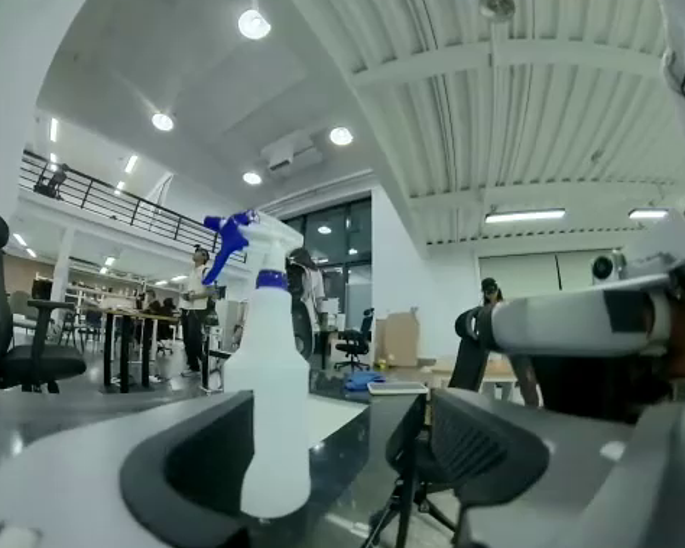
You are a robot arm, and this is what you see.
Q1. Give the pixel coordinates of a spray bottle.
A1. (x=268, y=399)

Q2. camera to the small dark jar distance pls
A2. no small dark jar in this image

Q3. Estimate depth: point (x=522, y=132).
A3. about 1.52 meters

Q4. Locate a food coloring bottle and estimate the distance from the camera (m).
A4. no food coloring bottle in view

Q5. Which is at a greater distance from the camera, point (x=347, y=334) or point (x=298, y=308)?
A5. point (x=347, y=334)

